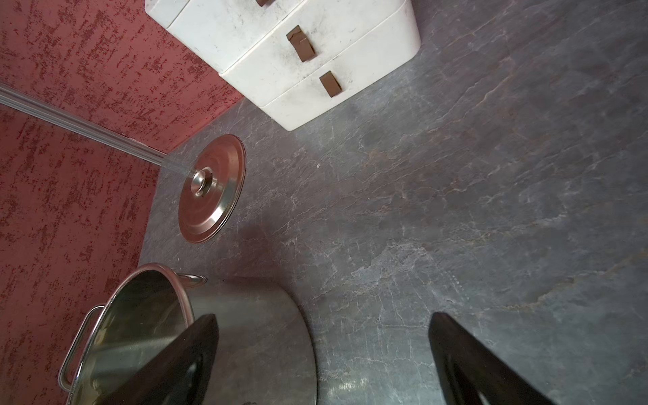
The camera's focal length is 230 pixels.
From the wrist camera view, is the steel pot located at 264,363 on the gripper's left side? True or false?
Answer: true
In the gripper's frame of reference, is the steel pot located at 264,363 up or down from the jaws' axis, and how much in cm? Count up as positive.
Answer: -14.6
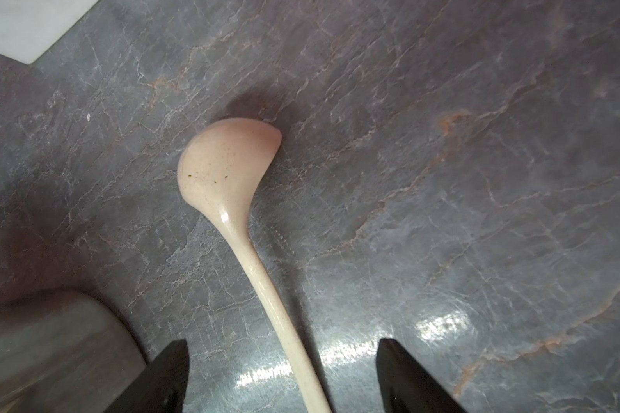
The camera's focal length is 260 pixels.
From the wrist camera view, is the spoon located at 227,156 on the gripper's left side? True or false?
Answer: true
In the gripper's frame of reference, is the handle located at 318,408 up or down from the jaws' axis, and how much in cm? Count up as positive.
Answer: -13.8
